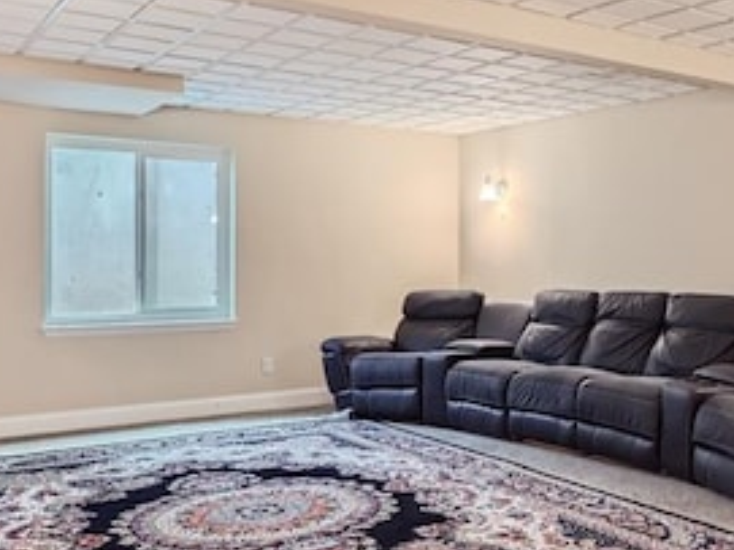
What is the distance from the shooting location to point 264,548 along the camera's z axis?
362 cm

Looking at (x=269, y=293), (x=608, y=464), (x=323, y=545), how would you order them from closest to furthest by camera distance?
(x=323, y=545), (x=608, y=464), (x=269, y=293)

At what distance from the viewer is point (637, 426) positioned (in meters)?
4.74

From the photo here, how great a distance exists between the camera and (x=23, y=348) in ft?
20.8

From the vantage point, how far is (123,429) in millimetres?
6353

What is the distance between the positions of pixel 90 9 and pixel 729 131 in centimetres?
377

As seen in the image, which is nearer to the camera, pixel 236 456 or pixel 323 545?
pixel 323 545

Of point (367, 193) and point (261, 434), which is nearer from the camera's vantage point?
point (261, 434)

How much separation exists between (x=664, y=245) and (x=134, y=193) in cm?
383

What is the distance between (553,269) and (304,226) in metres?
2.03

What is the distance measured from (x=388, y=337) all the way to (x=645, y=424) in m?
3.29

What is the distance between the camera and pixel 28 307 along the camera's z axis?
636cm

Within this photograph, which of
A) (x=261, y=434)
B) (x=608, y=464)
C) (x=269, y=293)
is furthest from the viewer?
(x=269, y=293)

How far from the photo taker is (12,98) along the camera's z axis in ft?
19.9

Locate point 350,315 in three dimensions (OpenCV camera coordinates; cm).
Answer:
(-11, 34, 762)

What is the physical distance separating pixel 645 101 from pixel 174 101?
321cm

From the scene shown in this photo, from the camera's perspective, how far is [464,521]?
12.8 feet

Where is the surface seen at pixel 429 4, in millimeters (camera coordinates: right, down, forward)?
(274, -1151, 3809)

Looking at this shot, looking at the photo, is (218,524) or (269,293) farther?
(269,293)

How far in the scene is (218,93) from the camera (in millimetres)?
6256

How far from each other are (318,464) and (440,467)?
26.4 inches

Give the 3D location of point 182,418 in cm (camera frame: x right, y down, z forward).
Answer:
(-131, 104, 678)

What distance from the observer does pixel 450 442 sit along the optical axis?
561 centimetres
